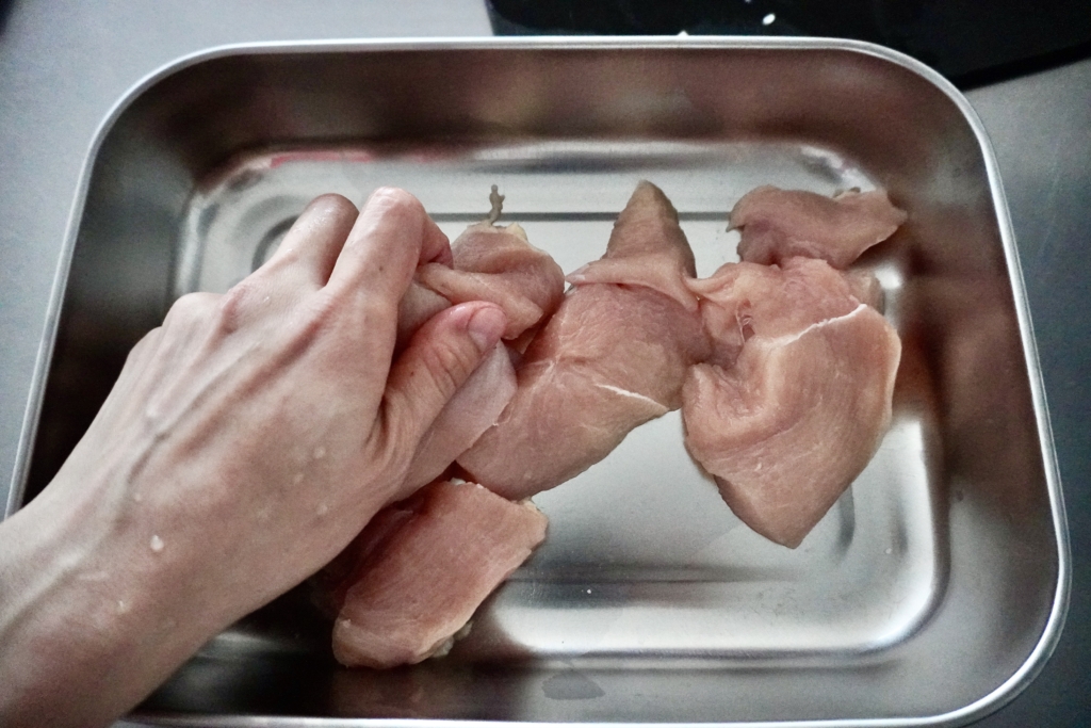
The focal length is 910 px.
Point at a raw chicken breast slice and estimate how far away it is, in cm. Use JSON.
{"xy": [598, 364], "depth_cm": 32.4}
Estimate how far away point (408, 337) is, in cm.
29.8
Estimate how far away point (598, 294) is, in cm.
33.4
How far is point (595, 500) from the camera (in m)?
0.346
